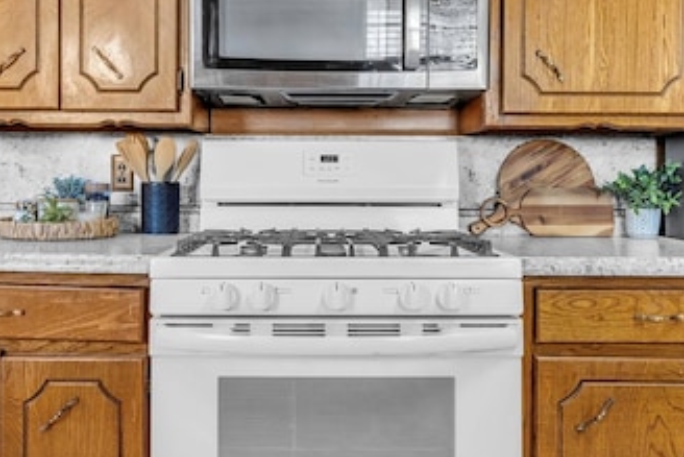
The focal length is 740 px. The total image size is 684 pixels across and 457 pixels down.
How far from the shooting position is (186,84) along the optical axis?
198cm

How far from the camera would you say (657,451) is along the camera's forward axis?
172 cm

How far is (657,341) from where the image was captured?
1.71 meters

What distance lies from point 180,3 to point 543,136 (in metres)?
1.15

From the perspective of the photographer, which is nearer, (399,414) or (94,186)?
(399,414)

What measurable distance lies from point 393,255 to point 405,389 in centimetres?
29

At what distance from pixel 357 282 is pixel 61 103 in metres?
0.98

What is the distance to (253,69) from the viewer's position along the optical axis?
1.96 metres

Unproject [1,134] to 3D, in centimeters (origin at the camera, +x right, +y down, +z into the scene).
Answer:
(-106, -29, 225)

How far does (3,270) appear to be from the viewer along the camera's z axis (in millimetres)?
1647

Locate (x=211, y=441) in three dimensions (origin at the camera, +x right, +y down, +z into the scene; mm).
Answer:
(-288, 464, 1660)

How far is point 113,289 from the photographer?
1654mm

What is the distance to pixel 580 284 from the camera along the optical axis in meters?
1.71

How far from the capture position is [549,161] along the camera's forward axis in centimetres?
228

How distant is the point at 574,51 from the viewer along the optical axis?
2.00 metres

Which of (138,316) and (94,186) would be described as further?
(94,186)

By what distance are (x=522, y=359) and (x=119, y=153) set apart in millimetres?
1281

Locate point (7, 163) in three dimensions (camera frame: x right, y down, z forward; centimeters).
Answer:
(-104, -20, 225)

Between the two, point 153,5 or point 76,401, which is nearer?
point 76,401

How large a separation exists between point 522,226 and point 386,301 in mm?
785

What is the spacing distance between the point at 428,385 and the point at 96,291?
0.76 m
